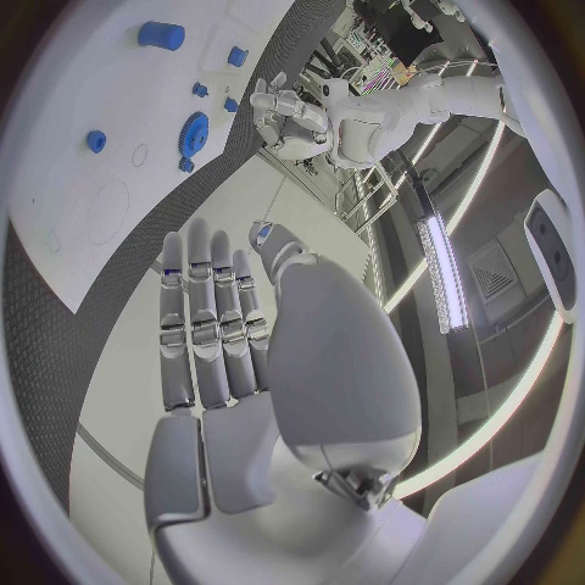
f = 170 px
Question: How much deeper does the spot at (418, 332) sit in the image than the gear at (193, 127)?
[A] 2.0 ft
[B] 3.4 ft
[C] 5.8 ft
Answer: C

Question: Could you work out the distance between the spot at (274, 172) and the gear at (193, 127)?
[A] 4.3 ft
[B] 6.3 ft
Answer: A

Question: Please determine whether the spot at (267, 204) is closer to the camera than the spot at (406, 246).
[A] Yes
[B] No
Answer: A

Question: Tell me the distance between the camera and the spot at (206, 123).
[A] 0.3 ft
[B] 0.6 ft
Answer: B

Question: Check: the spot at (397, 276) nearer than 10 ft to camera?
[A] No
[B] Yes
Answer: B

Question: Estimate the camera's range to the spot at (274, 172).
[A] 1.2 ft
[B] 2.3 ft
[C] 4.3 ft
Answer: C

Question: The spot at (418, 332) to the spot at (406, 246), how far?
[A] 3.6 ft
[B] 1.9 ft
Answer: A

